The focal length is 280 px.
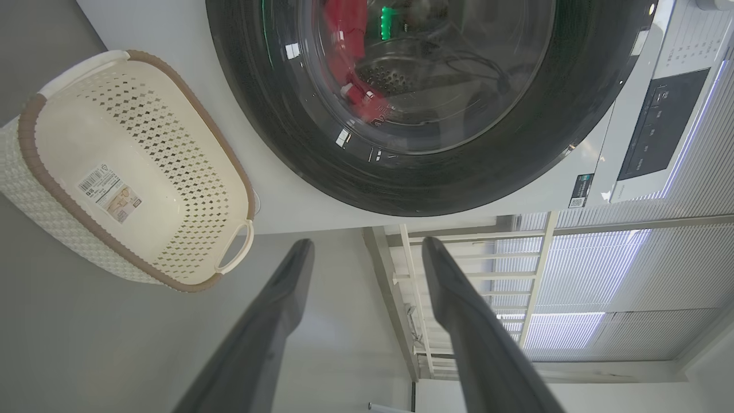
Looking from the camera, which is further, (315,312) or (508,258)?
(508,258)

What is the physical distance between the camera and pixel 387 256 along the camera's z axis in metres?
1.99

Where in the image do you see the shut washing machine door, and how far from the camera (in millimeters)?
[320,143], 415 millimeters

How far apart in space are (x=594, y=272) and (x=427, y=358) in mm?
1589

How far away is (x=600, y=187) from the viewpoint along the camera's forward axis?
438 millimetres

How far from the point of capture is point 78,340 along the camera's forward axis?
358 millimetres

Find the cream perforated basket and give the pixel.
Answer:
[26,132]

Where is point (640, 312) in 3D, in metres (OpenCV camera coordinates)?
(2.123, 0.704, 2.086)

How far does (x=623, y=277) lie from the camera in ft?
6.16

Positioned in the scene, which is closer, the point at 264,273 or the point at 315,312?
the point at 264,273

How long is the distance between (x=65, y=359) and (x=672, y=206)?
2.42 meters

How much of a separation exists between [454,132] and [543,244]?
1.48 m

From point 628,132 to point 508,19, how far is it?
0.23m

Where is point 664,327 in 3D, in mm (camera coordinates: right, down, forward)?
(2430, 862, 2164)

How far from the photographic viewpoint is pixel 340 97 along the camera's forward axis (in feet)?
1.45

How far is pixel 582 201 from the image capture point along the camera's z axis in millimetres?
459

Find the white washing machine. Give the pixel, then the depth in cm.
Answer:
(144, 22), 36.5 cm

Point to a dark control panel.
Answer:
[659, 132]

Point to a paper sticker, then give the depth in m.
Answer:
[108, 192], 0.409 m

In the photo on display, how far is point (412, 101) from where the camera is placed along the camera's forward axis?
449 mm

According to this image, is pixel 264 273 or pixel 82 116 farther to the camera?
pixel 264 273

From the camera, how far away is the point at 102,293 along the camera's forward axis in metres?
0.39
